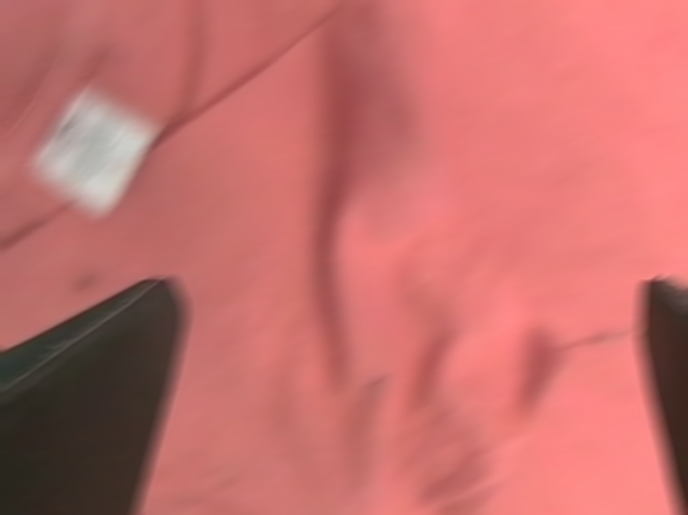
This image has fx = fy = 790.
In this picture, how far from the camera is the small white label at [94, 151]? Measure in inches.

9.3

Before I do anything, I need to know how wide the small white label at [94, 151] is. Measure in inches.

1.0

